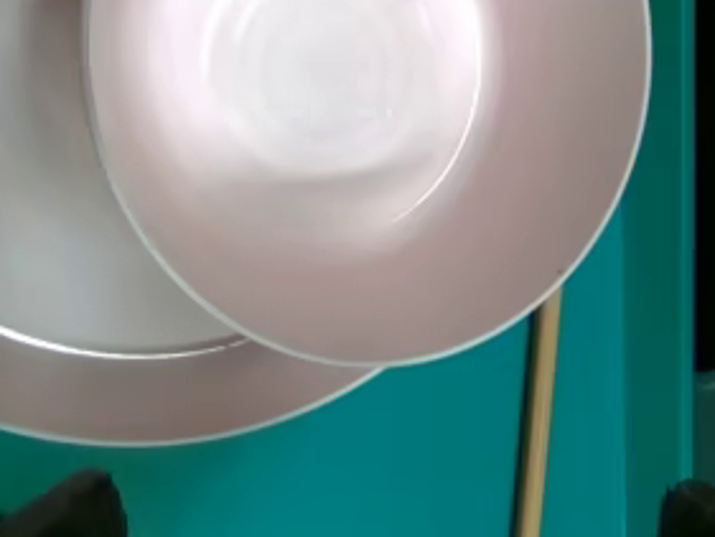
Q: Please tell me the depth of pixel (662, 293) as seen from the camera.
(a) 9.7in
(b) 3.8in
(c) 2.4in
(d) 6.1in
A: (a) 9.7in
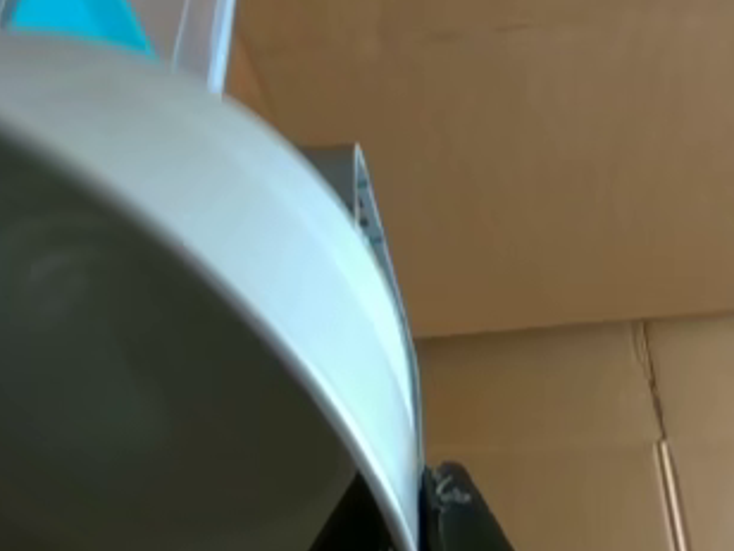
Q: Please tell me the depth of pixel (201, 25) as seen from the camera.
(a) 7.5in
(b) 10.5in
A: (b) 10.5in
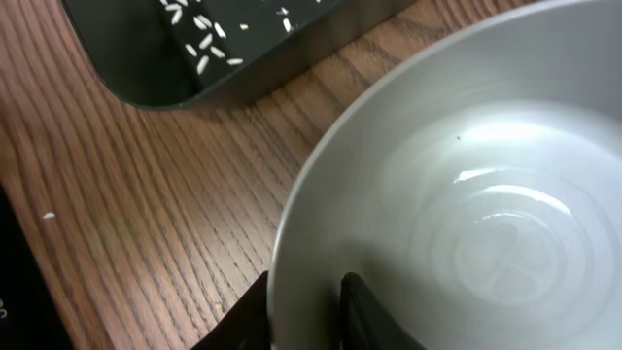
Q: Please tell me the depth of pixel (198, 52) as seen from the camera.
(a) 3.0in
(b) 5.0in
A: (b) 5.0in
